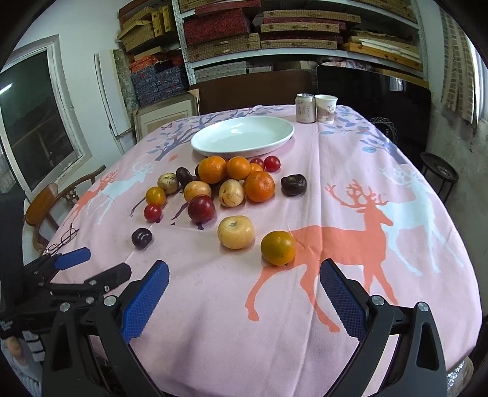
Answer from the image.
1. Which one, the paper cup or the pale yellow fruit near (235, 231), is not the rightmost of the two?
the pale yellow fruit
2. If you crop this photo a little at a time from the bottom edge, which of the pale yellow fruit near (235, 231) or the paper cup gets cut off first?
the pale yellow fruit
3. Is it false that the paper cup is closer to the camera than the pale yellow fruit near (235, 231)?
yes
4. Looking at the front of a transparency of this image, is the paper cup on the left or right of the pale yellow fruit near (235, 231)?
right
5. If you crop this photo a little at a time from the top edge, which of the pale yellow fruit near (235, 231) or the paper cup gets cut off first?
the paper cup
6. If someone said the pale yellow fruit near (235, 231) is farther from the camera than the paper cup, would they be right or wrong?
wrong
